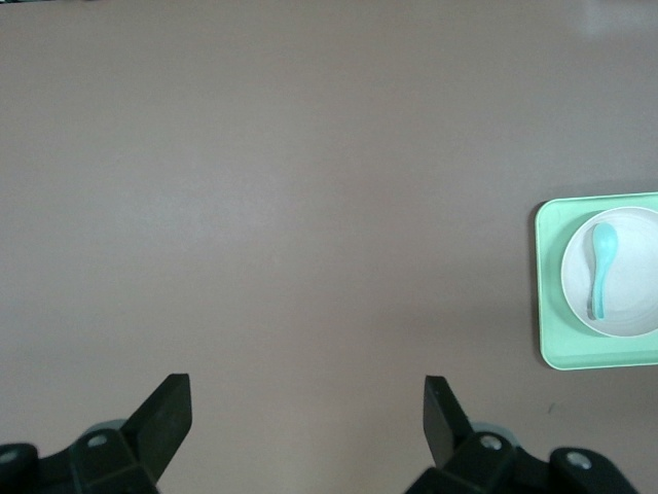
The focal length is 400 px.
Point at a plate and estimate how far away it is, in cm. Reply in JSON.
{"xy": [631, 287], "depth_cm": 61.6}
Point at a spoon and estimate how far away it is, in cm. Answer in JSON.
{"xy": [604, 237], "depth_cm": 60.7}
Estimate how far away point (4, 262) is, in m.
0.64
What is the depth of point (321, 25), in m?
0.61
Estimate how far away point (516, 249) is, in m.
0.62
